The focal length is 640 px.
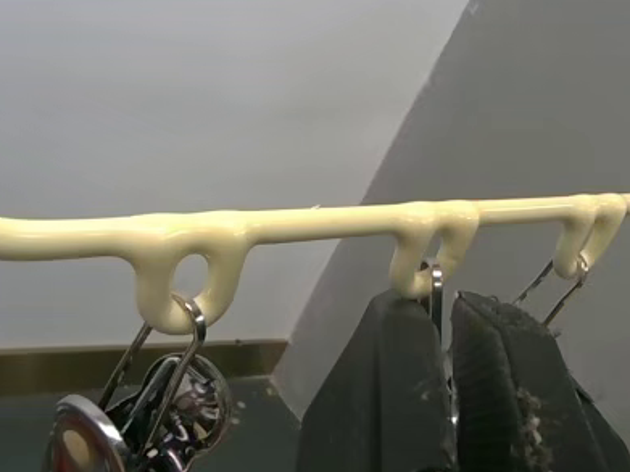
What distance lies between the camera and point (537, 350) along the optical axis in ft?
0.246

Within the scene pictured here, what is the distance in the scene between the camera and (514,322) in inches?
3.17

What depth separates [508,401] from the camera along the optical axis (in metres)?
0.068

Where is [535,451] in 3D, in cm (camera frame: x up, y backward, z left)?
(-2.2, -6.1, -2.2)

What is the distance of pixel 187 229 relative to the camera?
8.6 cm

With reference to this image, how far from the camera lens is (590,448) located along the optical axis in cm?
6.2

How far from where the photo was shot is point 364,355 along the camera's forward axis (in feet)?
0.255

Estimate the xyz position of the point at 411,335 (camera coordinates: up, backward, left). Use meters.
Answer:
(-0.013, -0.079, -0.012)

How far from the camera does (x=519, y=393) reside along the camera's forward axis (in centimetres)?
6.8

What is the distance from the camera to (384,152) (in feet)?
3.380

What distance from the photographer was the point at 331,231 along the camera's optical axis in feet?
0.304

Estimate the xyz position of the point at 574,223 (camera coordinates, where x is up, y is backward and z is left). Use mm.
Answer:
(2, -113, -48)
